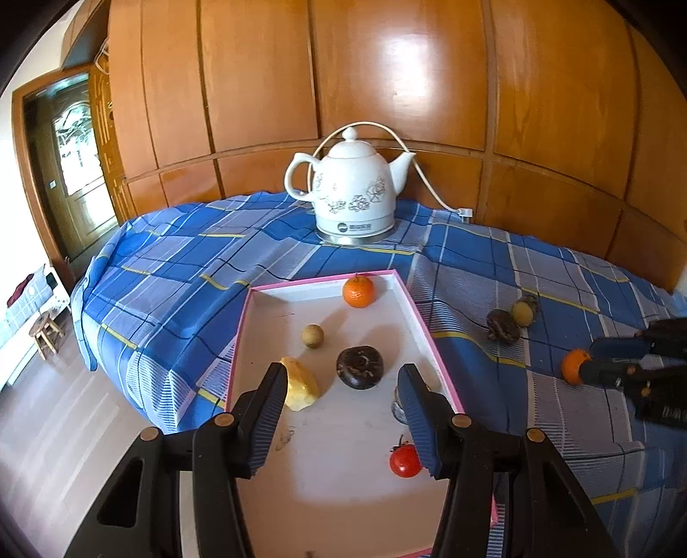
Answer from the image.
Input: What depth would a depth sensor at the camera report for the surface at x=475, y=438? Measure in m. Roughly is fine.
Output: 0.06 m
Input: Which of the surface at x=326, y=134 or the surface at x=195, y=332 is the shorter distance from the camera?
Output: The surface at x=195, y=332
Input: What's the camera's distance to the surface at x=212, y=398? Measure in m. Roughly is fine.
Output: 0.23 m
